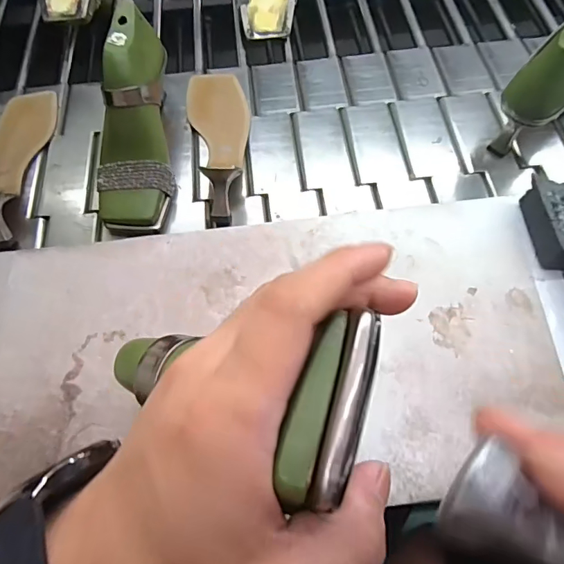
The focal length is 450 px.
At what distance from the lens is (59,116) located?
565 mm

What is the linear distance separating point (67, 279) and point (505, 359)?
385mm

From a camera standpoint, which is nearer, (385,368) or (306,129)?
(385,368)

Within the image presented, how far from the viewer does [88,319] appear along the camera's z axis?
0.384 m

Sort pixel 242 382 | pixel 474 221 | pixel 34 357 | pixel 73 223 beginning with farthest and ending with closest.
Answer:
1. pixel 73 223
2. pixel 474 221
3. pixel 34 357
4. pixel 242 382

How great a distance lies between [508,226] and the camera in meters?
0.438

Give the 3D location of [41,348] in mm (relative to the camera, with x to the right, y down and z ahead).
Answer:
(-206, 56, 375)

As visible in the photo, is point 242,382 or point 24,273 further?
point 24,273

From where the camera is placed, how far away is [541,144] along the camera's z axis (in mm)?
567

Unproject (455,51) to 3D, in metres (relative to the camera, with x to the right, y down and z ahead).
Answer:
(0.238, -0.319, 0.622)

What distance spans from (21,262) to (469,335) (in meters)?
0.413

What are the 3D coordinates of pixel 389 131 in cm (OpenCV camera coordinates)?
(13.3, -18.9, 56.2)

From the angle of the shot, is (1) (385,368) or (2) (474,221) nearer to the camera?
(1) (385,368)

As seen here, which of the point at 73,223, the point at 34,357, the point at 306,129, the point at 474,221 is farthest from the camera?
the point at 306,129

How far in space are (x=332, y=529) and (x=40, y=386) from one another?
1.004ft

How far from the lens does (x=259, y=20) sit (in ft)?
2.017

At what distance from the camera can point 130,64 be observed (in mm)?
440

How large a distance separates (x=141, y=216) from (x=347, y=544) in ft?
1.329

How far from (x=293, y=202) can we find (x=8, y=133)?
1.251ft

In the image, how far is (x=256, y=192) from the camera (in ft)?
1.710

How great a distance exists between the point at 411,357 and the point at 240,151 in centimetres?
31.0

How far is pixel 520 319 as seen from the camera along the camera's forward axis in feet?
1.313

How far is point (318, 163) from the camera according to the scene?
540 millimetres
